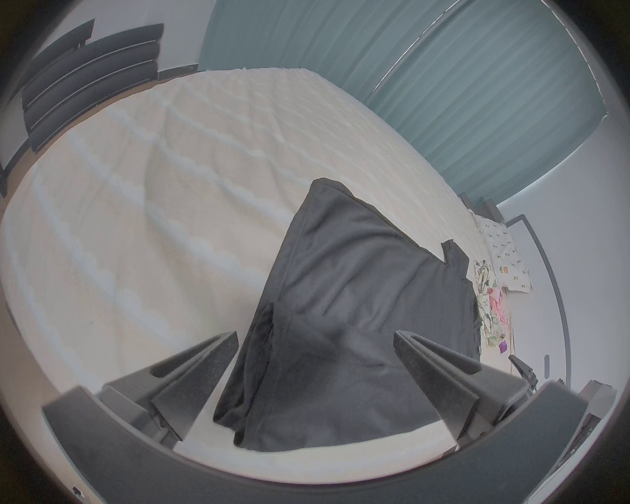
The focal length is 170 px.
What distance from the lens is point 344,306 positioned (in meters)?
0.173

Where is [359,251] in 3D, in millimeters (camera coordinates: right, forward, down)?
(57, 215, -1)

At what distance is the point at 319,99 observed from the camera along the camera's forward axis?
18.73 inches

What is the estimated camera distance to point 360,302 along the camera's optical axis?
0.609 ft

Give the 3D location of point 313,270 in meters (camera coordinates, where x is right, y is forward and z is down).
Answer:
(-0.002, 0.175, 0.019)

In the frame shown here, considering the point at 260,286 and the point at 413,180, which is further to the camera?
the point at 413,180

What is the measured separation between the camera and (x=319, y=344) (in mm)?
141

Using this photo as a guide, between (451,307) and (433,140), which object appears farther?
(433,140)

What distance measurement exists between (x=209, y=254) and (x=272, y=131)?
0.251 m

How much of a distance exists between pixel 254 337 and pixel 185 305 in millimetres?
60

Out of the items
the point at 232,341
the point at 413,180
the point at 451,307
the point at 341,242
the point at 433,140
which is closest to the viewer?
the point at 232,341

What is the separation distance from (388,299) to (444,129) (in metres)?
1.606

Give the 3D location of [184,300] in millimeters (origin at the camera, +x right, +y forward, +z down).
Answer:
(-103, 112, 38)

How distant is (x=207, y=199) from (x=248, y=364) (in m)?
0.160

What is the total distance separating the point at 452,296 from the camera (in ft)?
1.037

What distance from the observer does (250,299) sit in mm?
140

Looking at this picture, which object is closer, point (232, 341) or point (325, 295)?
point (232, 341)

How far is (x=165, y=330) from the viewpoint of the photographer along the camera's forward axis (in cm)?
9.5

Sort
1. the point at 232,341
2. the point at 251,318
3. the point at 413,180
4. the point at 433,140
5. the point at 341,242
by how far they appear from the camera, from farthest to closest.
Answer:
the point at 433,140, the point at 413,180, the point at 341,242, the point at 251,318, the point at 232,341

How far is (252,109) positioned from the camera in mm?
269

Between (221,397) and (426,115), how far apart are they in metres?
1.727

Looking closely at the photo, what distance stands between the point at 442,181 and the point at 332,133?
101.3cm

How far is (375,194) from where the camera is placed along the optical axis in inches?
12.60
